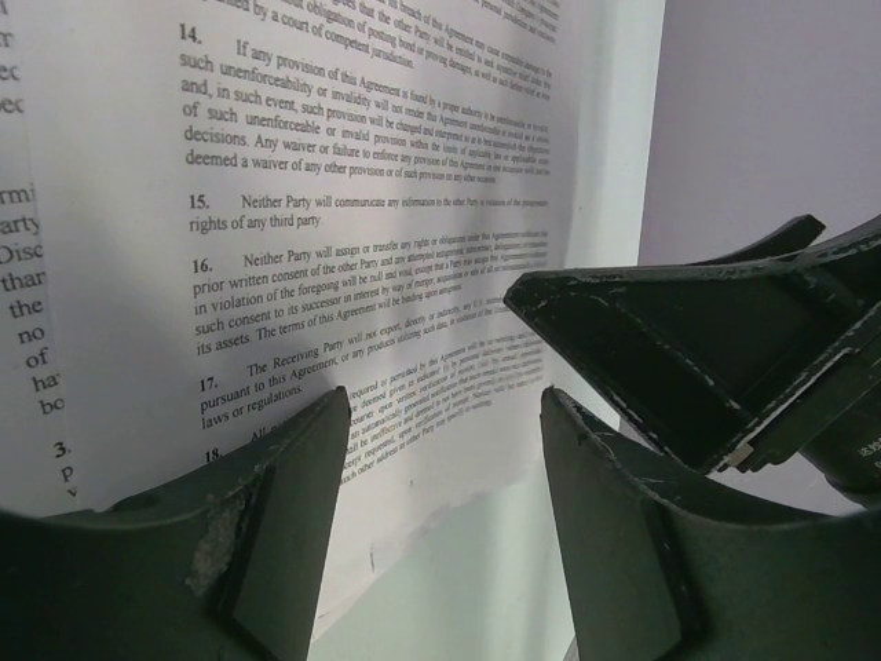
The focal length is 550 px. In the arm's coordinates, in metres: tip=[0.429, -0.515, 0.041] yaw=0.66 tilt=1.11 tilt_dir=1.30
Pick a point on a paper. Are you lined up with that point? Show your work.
Paper: pixel (300, 193)
Going straight down, the gripper lands at: (354, 378)
Gap right in the image ≈ -0.016 m
Gap up in the image ≈ 0.054 m
Image right, in the arm's axes = (cos(yaw), sin(yaw)) = (cos(0.66), sin(0.66)) = (0.790, 0.613)
Image up, in the arm's axes = (-sin(yaw), cos(yaw)) = (-0.613, 0.790)
Move = gap right * image right + gap up * image up = -0.016 * (0.790, 0.613) + 0.054 * (-0.613, 0.790) = (-0.046, 0.033) m
Target = tip + move = (0.429, -0.515) + (-0.046, 0.033) = (0.383, -0.482) m
Distance to move = sqrt((-0.046)^2 + 0.033^2) = 0.057 m
Lined up (within 0.02 m)? 0.057 >= 0.02, so no
